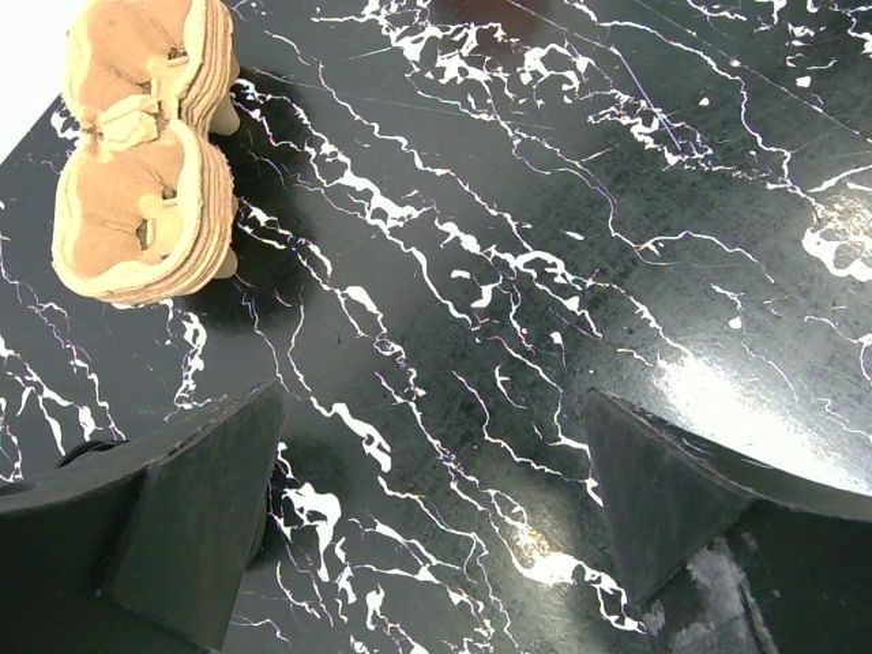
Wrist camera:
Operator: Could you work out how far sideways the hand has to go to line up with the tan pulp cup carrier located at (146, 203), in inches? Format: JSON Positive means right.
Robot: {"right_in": -7.8}
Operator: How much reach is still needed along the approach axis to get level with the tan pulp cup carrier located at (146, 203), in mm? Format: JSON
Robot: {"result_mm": 214}
